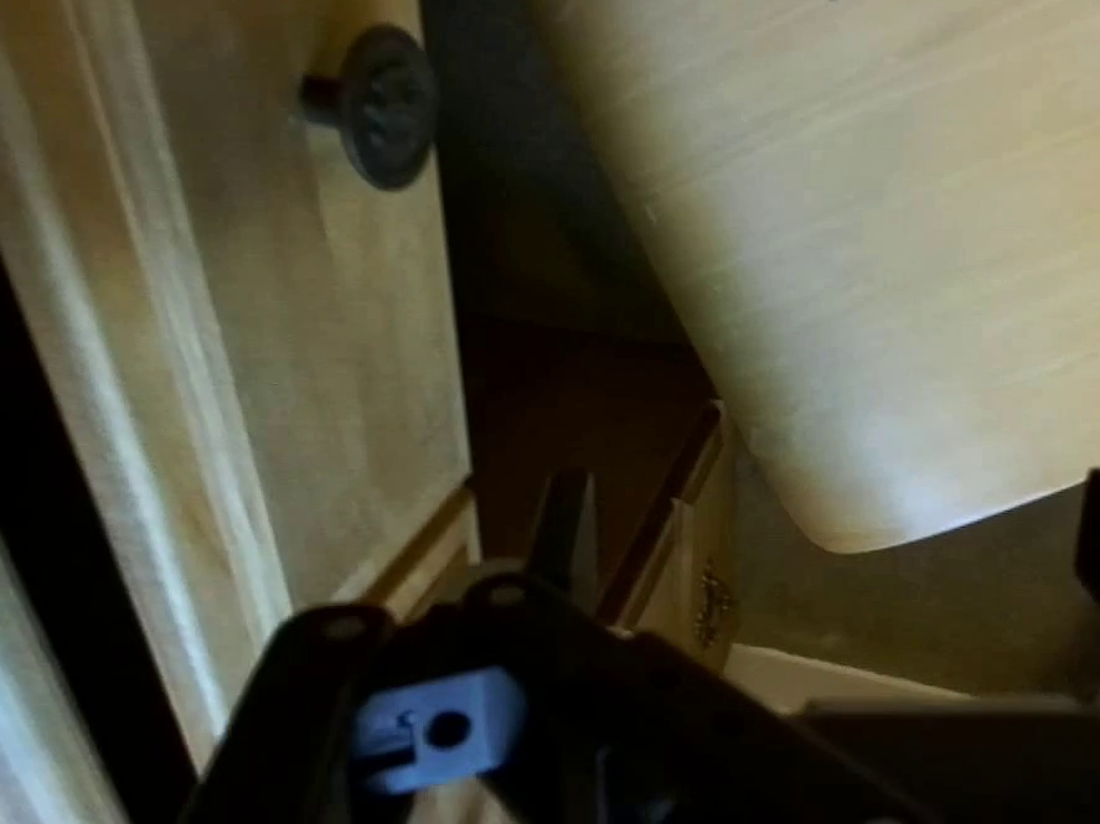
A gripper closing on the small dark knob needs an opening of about 25 mm.
